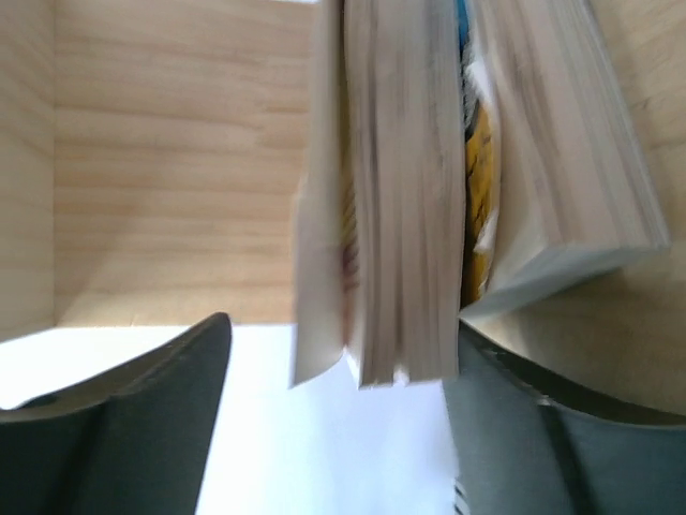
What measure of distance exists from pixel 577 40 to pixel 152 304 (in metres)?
0.227

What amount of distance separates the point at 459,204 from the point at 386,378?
0.054m

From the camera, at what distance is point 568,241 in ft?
0.304

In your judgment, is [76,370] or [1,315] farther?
[76,370]

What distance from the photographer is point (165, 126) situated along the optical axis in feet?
0.779

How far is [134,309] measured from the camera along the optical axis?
0.234 m

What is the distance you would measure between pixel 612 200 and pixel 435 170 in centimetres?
4.5

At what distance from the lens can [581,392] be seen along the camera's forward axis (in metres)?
0.080

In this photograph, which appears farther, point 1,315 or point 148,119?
point 148,119

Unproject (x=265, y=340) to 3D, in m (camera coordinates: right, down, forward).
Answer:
(-0.115, 0.118, 0.624)

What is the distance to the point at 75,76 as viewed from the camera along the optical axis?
227 mm

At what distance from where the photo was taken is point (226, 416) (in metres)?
0.609

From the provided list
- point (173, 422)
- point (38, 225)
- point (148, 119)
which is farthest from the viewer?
point (148, 119)

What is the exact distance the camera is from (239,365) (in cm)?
61.6

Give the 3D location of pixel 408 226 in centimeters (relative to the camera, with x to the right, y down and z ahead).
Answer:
(1.9, -1.0, 11.8)

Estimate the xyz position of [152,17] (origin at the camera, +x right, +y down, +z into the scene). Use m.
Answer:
(-0.109, -0.139, 0.237)

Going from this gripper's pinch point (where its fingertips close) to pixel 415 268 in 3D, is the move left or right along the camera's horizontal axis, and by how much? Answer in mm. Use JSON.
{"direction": "right", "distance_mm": 24}

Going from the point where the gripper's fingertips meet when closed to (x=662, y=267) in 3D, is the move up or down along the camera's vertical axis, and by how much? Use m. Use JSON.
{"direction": "up", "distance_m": 0.019}

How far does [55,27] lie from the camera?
226 millimetres

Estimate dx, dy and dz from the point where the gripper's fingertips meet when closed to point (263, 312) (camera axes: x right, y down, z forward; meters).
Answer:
(-0.044, 0.011, 0.102)

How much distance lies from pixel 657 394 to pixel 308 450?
23.86 inches

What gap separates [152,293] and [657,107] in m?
0.235

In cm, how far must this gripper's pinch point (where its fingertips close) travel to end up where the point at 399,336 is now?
3.7

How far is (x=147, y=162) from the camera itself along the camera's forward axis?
235 millimetres

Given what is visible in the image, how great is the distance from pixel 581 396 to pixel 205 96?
9.48 inches

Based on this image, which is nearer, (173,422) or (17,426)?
(17,426)

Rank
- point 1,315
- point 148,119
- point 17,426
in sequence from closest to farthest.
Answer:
point 17,426 < point 1,315 < point 148,119
